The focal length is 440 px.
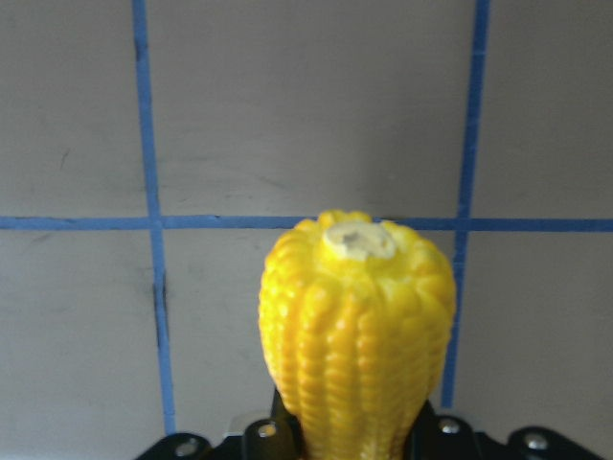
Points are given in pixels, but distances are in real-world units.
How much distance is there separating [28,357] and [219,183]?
229 mm

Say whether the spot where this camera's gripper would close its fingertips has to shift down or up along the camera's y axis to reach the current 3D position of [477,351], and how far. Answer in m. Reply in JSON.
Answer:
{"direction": "down", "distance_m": 0.036}

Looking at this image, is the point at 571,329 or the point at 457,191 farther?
the point at 571,329

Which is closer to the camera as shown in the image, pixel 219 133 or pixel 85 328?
pixel 219 133

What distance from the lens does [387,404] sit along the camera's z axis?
10.1 centimetres

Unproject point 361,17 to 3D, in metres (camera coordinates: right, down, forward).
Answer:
(0.033, -0.138, 0.288)

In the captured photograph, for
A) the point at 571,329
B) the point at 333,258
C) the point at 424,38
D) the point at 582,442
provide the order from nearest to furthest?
1. the point at 333,258
2. the point at 424,38
3. the point at 571,329
4. the point at 582,442

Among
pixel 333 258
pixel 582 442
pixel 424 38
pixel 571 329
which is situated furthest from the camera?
pixel 582 442

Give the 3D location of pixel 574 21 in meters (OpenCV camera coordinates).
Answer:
(0.168, -0.132, 0.280)

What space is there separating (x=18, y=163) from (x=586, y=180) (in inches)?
16.14

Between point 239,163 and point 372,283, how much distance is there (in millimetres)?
240

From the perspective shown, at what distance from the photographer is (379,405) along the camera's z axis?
0.100 m

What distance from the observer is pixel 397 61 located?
294 millimetres

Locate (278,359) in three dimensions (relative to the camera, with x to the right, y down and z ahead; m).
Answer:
(-0.008, 0.030, 0.102)

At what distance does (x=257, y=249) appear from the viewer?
335 millimetres

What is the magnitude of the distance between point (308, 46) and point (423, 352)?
0.816 feet

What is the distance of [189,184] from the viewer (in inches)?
12.82

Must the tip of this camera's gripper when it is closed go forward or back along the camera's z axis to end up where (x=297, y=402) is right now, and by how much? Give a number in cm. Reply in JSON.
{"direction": "back", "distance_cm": 5.1}

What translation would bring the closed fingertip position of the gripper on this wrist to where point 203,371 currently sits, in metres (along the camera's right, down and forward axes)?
(-0.100, 0.058, 0.204)

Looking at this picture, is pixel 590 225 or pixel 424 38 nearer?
pixel 424 38

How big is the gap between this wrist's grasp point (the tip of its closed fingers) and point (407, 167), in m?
0.190

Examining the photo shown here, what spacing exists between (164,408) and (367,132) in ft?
0.924

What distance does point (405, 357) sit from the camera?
96 millimetres

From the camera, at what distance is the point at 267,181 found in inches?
12.64

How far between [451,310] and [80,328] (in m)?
0.347

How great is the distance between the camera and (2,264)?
352 millimetres

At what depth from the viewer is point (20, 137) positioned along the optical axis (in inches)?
12.78
